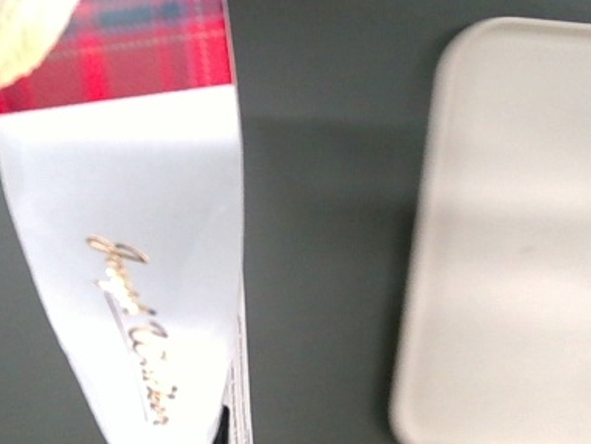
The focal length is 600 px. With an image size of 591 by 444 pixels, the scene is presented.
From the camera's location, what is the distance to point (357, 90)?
13.88 inches

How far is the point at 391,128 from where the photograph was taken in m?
0.357

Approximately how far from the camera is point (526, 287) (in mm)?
378

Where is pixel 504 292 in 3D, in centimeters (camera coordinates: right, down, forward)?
(12.5, 4.3, 37.8)

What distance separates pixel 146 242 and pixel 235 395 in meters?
0.296

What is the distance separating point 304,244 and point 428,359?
0.106 meters

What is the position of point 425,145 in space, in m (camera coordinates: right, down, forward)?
(0.074, -0.044, 0.360)

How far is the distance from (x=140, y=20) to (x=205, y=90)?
15mm

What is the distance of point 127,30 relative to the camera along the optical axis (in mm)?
92

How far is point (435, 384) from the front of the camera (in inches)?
15.10

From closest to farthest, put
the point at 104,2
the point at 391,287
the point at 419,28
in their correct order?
1. the point at 104,2
2. the point at 419,28
3. the point at 391,287

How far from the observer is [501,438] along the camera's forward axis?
39.4cm

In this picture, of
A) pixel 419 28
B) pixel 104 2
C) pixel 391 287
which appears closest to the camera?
pixel 104 2

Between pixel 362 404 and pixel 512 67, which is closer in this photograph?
pixel 512 67

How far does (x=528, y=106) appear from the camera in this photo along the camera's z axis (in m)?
0.361

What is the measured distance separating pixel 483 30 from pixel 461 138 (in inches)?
2.39

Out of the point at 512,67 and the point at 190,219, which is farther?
the point at 512,67

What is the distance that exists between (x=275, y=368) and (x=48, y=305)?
0.290m

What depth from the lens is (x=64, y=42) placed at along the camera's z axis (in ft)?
0.296

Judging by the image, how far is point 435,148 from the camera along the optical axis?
35.9 centimetres

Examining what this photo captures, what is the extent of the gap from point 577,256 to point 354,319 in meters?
0.138

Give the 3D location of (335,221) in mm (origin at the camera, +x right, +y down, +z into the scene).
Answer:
(23, 0, 364)

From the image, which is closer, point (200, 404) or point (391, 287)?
point (200, 404)
